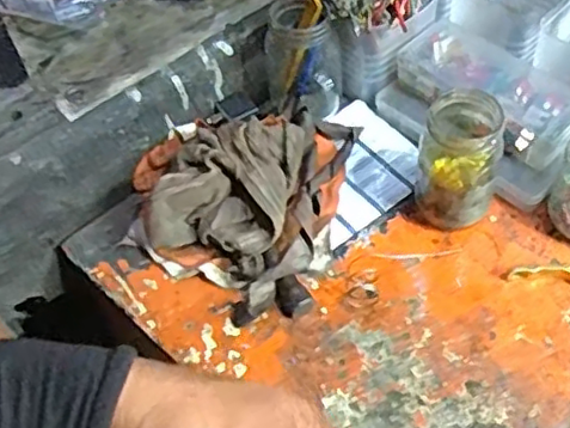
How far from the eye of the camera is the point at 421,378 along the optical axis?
493 millimetres

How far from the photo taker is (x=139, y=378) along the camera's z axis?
365mm

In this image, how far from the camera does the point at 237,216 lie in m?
0.545

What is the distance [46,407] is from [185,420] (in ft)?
0.229

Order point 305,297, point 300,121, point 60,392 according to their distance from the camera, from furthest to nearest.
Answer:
point 300,121, point 305,297, point 60,392

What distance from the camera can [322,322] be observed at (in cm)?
52.8

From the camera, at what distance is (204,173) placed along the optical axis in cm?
55.0

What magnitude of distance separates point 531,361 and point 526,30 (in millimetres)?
281

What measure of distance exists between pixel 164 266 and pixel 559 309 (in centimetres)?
29.5

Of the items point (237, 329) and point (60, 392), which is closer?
point (60, 392)

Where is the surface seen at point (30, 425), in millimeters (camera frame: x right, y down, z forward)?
(-117, 98, 373)

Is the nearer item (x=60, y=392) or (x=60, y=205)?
(x=60, y=392)

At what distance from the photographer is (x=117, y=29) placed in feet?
2.024

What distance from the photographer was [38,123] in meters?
0.548

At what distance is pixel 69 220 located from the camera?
0.584 metres

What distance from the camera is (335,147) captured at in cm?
61.9

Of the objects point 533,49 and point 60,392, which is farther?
point 533,49

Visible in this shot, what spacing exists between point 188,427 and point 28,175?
0.275 metres

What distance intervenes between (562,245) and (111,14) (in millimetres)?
416

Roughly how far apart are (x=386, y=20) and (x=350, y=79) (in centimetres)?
6.8

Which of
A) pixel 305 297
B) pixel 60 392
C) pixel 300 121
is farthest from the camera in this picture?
pixel 300 121

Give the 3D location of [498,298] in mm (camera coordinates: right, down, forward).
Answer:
(159, 62, 521)

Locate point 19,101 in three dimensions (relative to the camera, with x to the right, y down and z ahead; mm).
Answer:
(-187, -84, 548)
